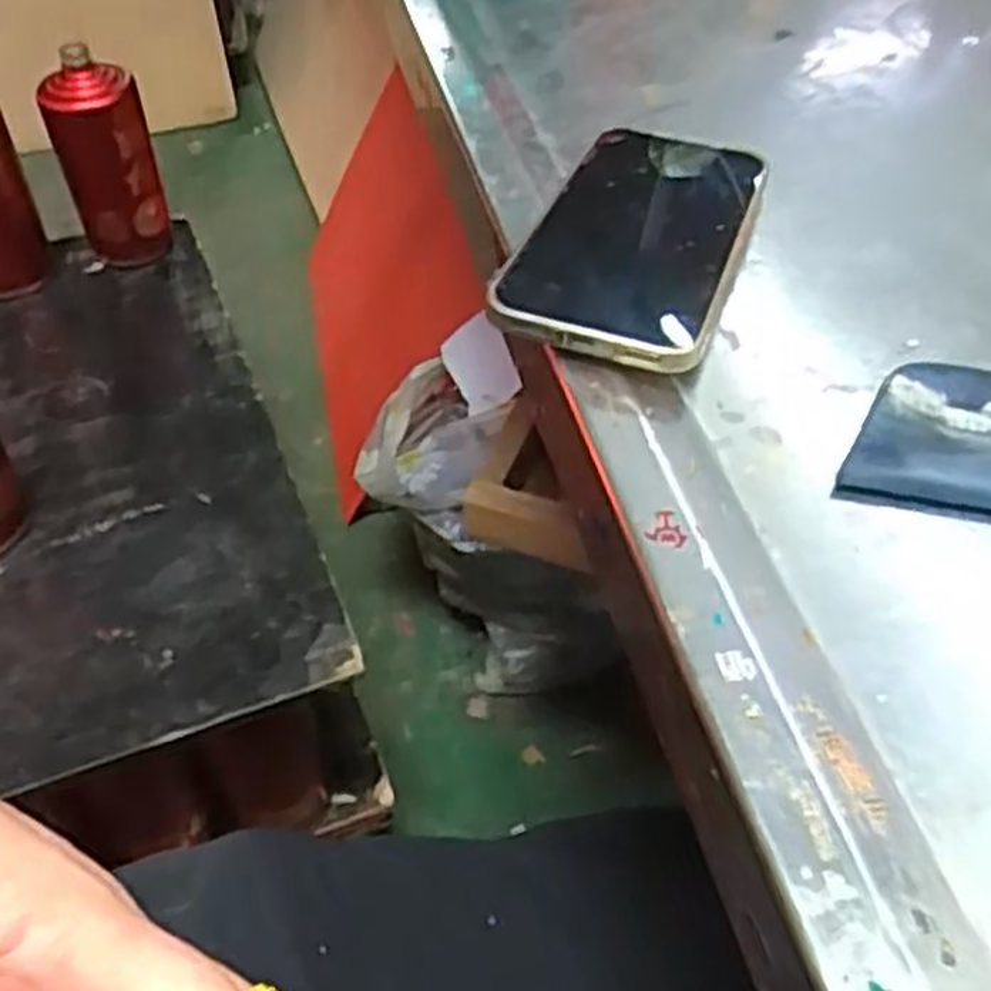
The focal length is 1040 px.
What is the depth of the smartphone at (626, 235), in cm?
39.8
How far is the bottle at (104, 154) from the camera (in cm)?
91.9
